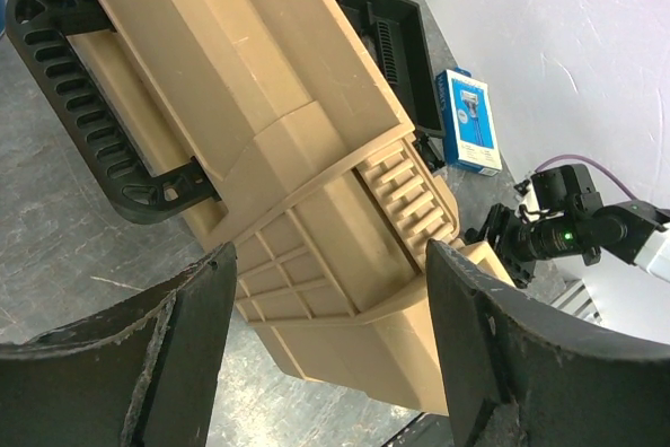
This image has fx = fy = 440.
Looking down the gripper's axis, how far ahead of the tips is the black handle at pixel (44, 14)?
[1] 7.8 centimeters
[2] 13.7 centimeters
[2]
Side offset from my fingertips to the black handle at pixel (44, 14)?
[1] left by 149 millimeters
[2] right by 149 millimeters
[1]
